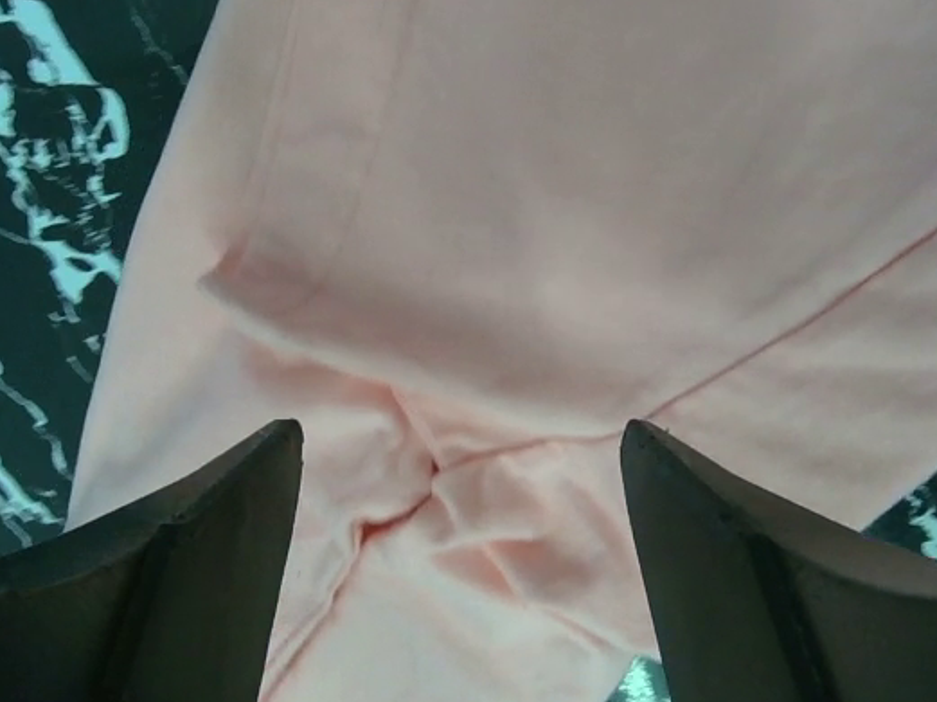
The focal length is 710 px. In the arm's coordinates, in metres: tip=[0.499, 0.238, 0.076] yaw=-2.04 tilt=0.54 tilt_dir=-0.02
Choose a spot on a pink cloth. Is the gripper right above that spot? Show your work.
Pink cloth: at (518, 182)
Going straight down, the gripper lands at: (514, 337)
Gap right in the picture ≈ 0.000 m
Gap up in the picture ≈ 0.044 m
Picture right, in the arm's axes = (cos(yaw), sin(yaw)) = (cos(-2.04), sin(-2.04)) = (-0.452, -0.892)
Picture up, in the arm's axes = (-sin(yaw), cos(yaw)) = (0.892, -0.452)
Move = gap right × picture right + gap up × picture up = 0.000 × (-0.452, -0.892) + 0.044 × (0.892, -0.452) = (0.039, -0.020) m
Target = tip + move = (0.499, 0.238) + (0.039, -0.020) = (0.538, 0.218) m
Distance to move = √(0.039² + (-0.020)²) = 0.044 m
Lined up (within 0.02 m)? 0.044 ≥ 0.02, so no
